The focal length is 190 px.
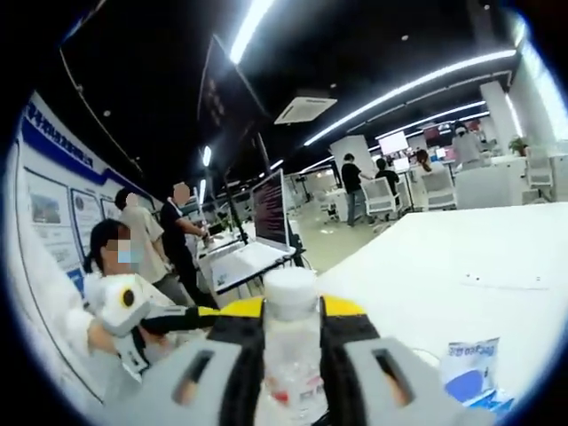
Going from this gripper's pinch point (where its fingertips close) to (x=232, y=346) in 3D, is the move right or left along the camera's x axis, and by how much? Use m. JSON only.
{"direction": "left", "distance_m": 0.035}

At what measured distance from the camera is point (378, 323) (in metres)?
0.318

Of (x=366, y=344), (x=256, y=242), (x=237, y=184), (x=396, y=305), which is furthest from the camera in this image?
(x=237, y=184)

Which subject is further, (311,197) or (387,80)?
(311,197)

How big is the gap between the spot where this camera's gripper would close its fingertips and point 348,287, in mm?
441

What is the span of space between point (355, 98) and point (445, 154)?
226.7cm

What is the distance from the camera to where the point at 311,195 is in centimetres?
533.0

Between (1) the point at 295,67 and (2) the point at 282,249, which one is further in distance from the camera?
(1) the point at 295,67

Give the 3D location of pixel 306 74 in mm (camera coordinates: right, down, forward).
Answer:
(220, -2162, 2218)

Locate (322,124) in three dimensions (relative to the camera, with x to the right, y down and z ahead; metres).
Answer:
(0.803, -2.413, 4.441)

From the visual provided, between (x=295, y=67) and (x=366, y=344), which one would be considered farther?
(x=295, y=67)

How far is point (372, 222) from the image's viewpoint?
11.932ft

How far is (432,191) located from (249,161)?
14.864 feet

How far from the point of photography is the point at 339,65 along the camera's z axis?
211.3cm

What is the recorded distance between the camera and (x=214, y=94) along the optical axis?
0.503 m

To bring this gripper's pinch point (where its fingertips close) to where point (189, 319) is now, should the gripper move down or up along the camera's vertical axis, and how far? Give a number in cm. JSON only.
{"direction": "down", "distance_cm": 8.3}

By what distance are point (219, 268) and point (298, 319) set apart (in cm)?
60.3

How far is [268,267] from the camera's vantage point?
50.9 cm

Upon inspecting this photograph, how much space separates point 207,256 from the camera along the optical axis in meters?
1.556

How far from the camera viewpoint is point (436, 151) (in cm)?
233.5

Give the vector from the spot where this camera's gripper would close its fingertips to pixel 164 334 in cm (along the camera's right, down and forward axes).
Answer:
(-18.6, 10.7, 4.3)

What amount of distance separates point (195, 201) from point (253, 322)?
514.9 centimetres

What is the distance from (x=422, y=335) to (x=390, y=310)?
4.52 inches

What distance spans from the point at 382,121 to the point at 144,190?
7.205 meters

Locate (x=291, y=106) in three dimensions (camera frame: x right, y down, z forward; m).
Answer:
(-0.010, -1.858, 2.774)

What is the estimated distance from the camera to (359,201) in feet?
12.280

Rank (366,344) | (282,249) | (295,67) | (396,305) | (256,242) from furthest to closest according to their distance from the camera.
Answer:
(295,67) → (256,242) → (282,249) → (396,305) → (366,344)
